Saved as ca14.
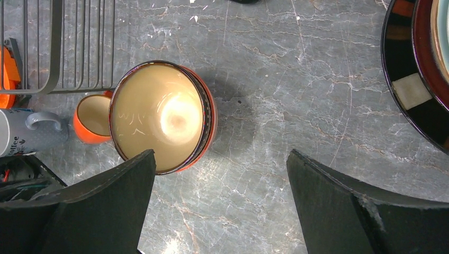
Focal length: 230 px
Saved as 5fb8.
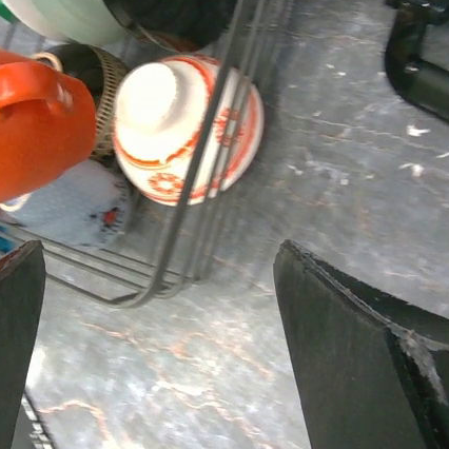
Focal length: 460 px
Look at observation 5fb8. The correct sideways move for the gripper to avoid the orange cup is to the right.
